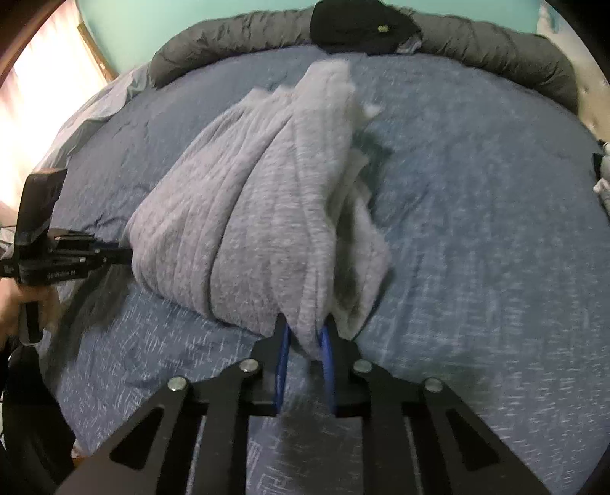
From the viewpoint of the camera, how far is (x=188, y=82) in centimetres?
58.1

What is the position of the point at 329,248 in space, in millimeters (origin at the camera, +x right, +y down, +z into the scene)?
(12, -5, 116)

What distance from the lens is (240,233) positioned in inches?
5.05

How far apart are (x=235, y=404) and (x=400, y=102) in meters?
0.422

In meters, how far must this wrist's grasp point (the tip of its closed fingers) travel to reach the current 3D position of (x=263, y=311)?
0.027

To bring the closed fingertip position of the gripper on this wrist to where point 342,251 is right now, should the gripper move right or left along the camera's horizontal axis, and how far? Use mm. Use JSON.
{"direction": "right", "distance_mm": 24}

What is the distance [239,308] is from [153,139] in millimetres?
462

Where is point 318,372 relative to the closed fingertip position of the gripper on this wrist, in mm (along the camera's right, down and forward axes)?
(7, 38, 11)

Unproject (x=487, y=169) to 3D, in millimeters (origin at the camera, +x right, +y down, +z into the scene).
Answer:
(222, -110, 207)

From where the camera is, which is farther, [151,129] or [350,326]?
[151,129]

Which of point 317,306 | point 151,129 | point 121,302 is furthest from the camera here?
point 151,129

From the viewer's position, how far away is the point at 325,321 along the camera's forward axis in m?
0.113

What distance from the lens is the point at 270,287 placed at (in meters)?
0.124

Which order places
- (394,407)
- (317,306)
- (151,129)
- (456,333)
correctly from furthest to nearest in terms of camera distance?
(151,129) → (456,333) → (317,306) → (394,407)

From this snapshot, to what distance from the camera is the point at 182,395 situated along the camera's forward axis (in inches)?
2.30

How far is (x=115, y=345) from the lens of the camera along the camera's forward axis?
0.173m

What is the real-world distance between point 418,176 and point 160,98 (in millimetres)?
886

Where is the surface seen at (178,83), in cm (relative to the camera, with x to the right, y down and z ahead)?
(-50.1, -68.8, 62.2)

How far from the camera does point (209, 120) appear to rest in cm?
35.2

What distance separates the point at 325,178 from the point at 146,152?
424mm

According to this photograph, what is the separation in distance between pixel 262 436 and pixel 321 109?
0.740ft

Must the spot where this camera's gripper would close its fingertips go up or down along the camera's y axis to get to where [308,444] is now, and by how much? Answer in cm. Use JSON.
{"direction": "down", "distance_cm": 8.3}

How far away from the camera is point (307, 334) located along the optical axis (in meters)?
0.113

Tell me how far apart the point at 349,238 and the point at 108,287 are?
28.8 cm

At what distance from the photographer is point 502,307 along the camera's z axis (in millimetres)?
135

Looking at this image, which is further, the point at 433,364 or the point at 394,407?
the point at 433,364

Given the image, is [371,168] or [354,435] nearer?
[354,435]
